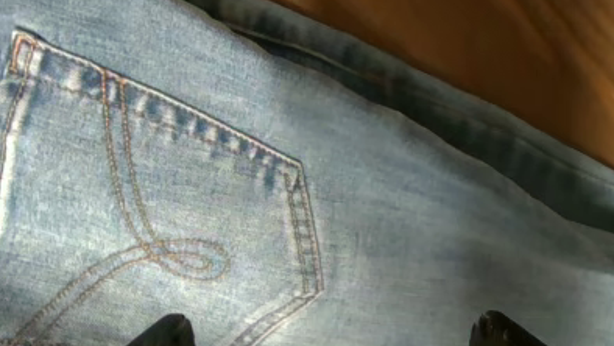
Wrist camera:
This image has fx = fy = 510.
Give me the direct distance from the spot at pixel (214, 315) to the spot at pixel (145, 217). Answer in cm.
I'd say 5.7 cm.
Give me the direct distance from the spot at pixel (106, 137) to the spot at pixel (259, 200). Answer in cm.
I'd say 6.4 cm.
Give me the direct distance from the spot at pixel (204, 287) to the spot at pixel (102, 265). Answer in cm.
I'd say 4.5 cm.
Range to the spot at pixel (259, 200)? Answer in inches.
The depth is 8.5 in.
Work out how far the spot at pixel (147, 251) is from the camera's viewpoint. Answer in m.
Around 0.218 m.
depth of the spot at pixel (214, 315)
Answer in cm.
The spot at pixel (214, 315) sits about 23.2 cm away.
